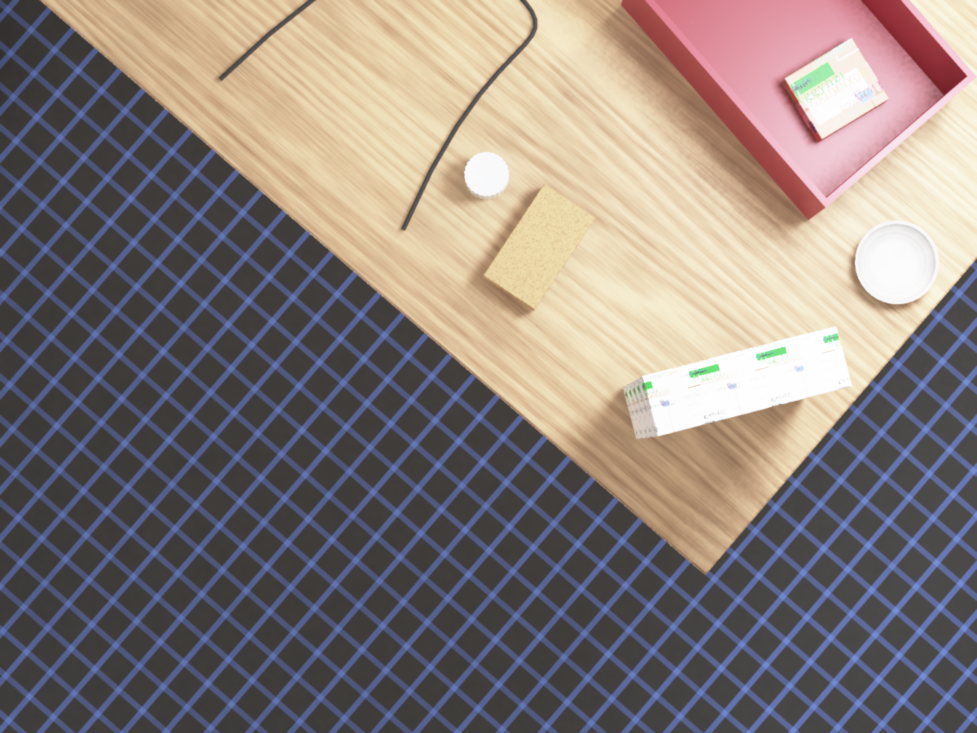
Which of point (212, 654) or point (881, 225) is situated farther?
point (212, 654)

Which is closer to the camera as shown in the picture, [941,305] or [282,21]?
[282,21]

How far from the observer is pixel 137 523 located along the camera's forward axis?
3.183 meters

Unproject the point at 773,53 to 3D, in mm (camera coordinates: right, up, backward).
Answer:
(299, 328, -2334)

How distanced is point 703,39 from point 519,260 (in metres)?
0.304

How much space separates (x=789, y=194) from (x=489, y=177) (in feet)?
1.025

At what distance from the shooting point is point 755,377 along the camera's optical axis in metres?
2.027

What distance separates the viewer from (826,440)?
10.458 feet

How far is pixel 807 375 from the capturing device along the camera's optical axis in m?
2.027

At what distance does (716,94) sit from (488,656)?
46.04 inches

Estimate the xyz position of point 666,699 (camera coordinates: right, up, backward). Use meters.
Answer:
(0.254, -0.474, -3.172)

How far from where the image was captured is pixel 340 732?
3.171m

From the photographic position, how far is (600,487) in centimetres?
318.5

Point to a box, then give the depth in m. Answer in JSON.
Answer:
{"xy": [539, 247], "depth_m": 2.302}

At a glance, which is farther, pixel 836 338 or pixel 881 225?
pixel 881 225

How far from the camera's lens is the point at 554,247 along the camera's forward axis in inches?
90.62

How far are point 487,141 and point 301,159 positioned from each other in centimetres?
19.5

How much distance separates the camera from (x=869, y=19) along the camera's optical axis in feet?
7.663
